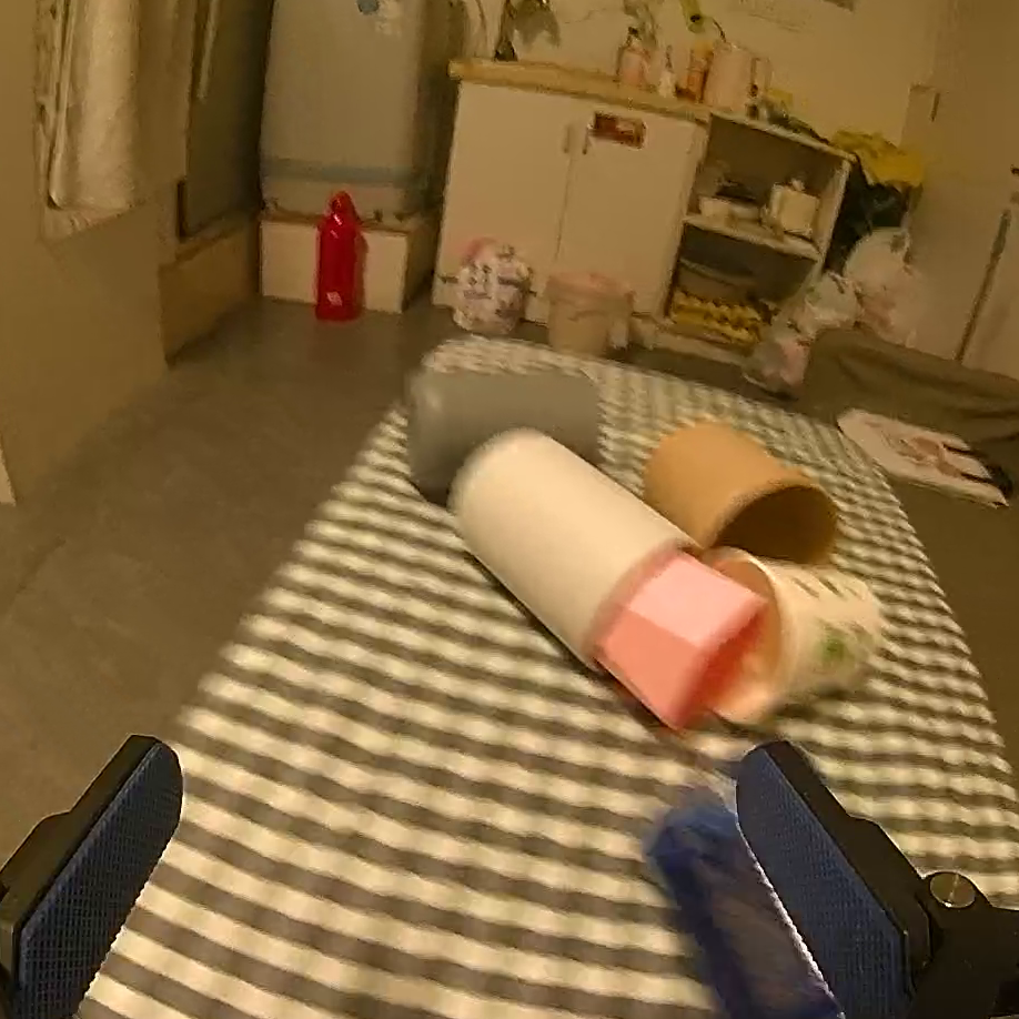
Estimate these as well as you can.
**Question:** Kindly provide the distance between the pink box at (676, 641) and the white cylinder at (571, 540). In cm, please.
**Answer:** 6.2 cm.

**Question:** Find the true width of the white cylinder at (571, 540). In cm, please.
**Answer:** 6.7 cm.

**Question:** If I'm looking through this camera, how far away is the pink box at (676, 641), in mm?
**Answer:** 244 mm.

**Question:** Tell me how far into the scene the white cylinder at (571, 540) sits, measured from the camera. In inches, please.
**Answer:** 11.0 in.

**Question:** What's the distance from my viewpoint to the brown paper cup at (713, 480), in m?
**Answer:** 0.308 m.

